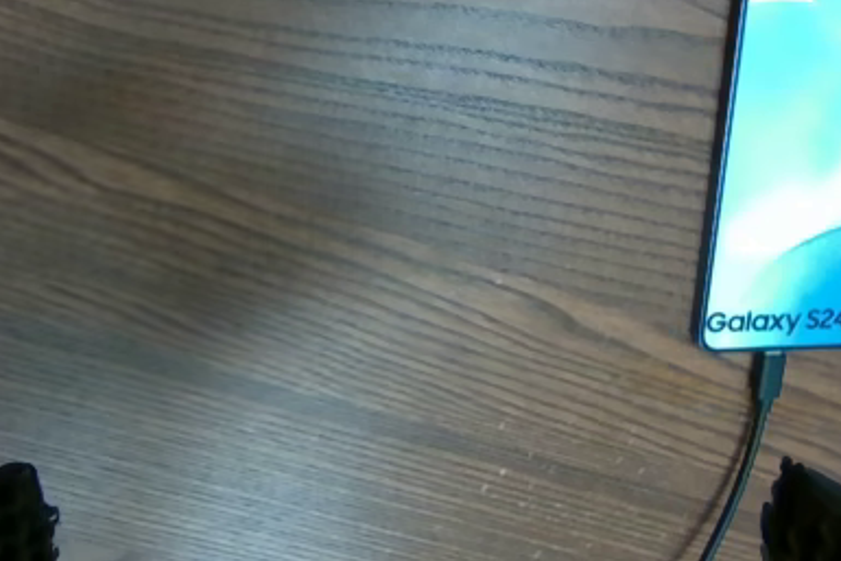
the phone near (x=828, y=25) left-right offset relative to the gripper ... Right by 16.9 cm.
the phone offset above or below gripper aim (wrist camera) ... Up by 3.3 cm.
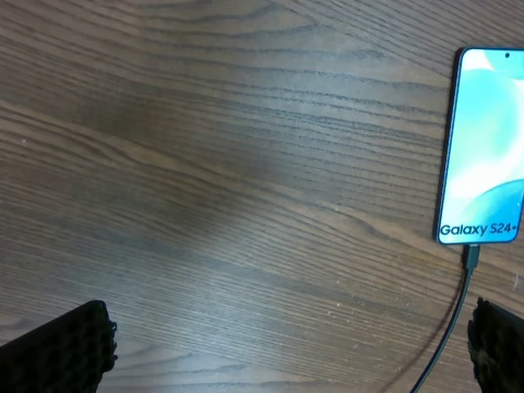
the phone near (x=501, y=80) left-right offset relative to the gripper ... Right by 16.8 cm.
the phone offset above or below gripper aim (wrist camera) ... Up by 3.4 cm.
